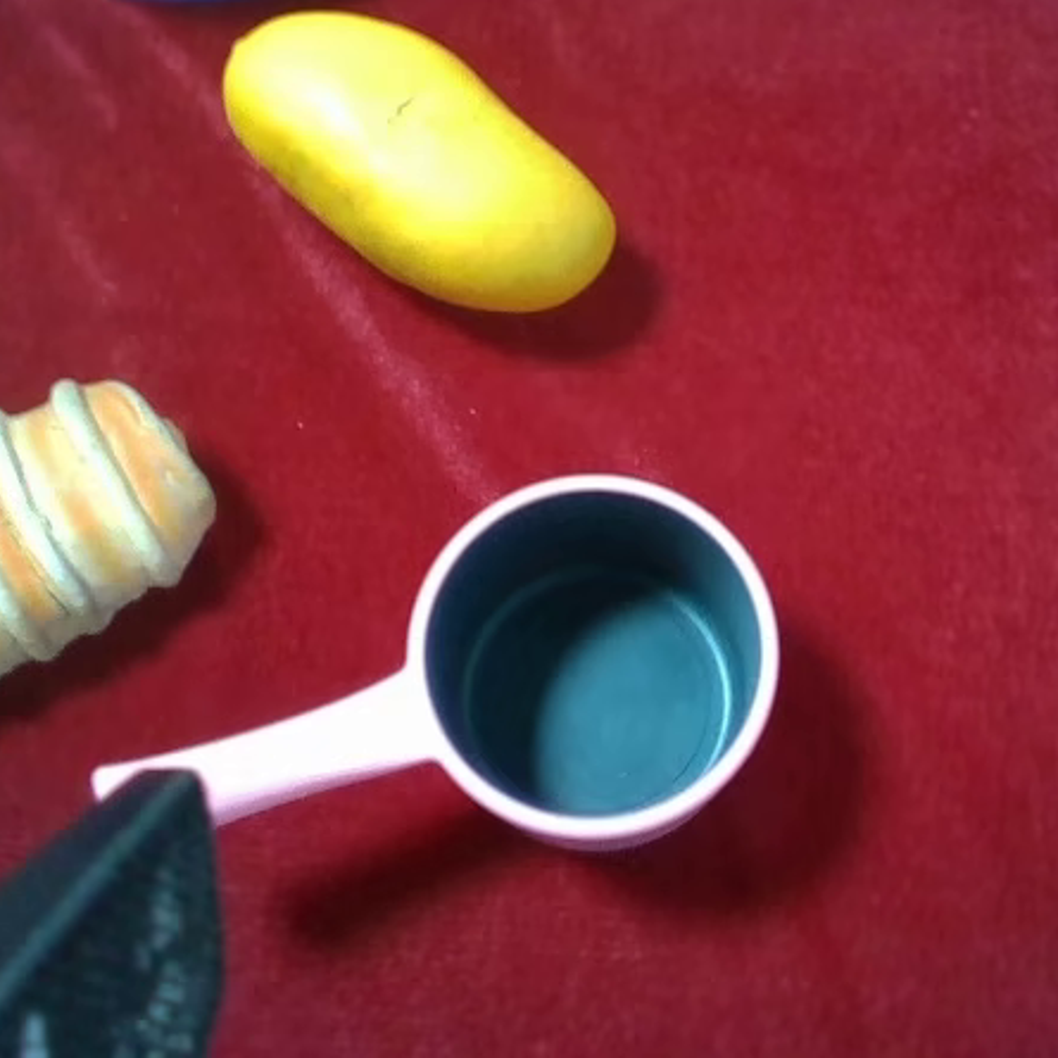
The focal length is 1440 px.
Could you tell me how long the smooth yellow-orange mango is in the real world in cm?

11.5

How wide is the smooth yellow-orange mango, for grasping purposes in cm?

5.9

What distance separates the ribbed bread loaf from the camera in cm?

36.8

